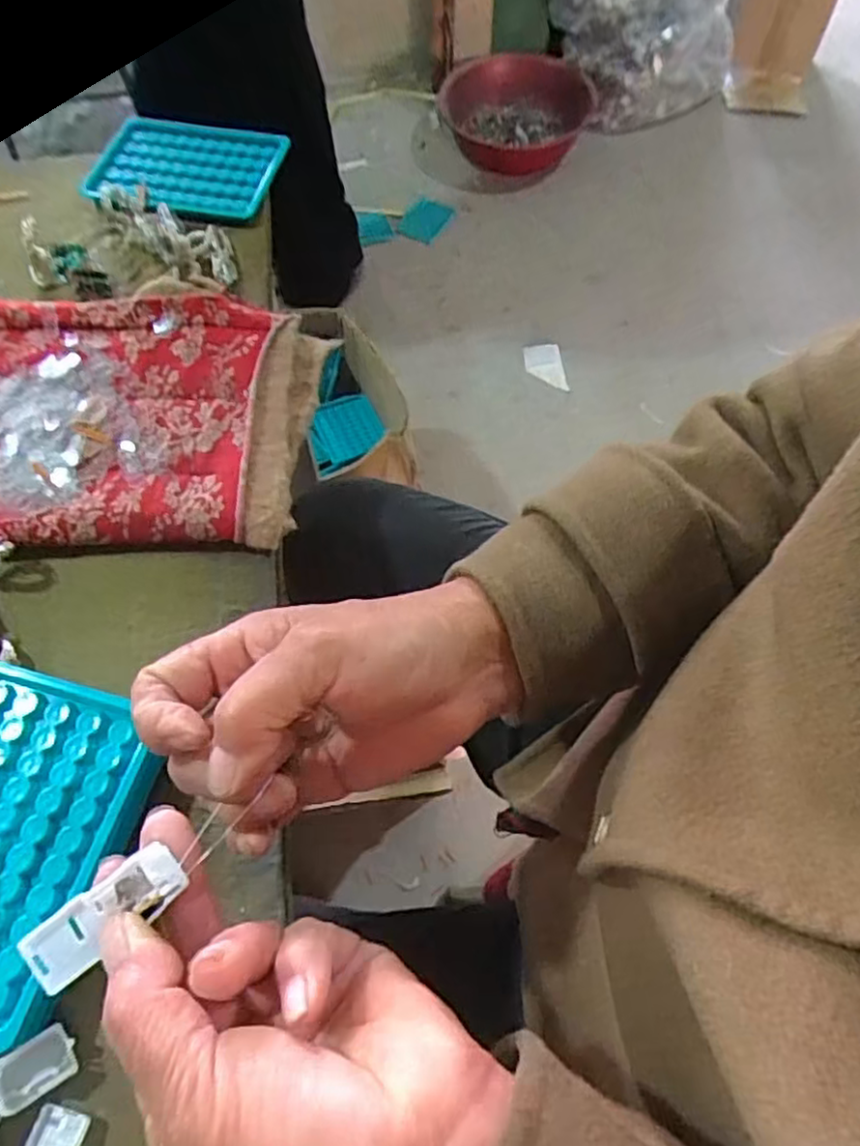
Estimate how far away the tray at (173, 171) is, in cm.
50.1
